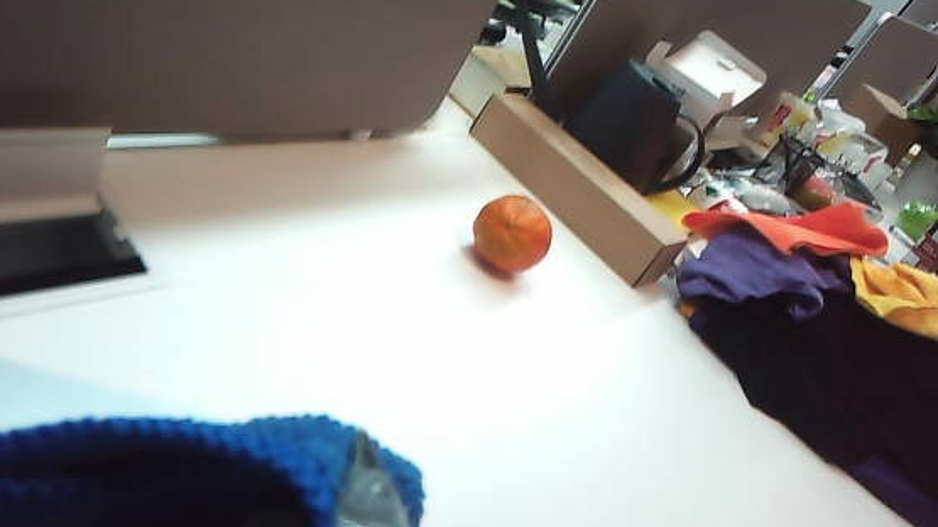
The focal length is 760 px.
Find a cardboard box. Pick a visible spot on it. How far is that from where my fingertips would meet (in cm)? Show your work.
Where the fingertips would meet: at (336, 463), depth ≈ 9.5 cm
Cardboard box: at (636, 239), depth ≈ 86.1 cm
Ahead = object depth − fingertip depth = 86.1 − 9.5 = 76.6 cm
Right of the fingertips ≈ 26.1 cm
Down from the fingertips ≈ 5.6 cm
Total distance = √(ahead² + right² + down²) = √(76.6² + 26.1² + 5.6²) = 81.1 cm
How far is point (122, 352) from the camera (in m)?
0.486
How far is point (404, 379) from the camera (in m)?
0.578
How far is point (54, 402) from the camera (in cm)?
41.3
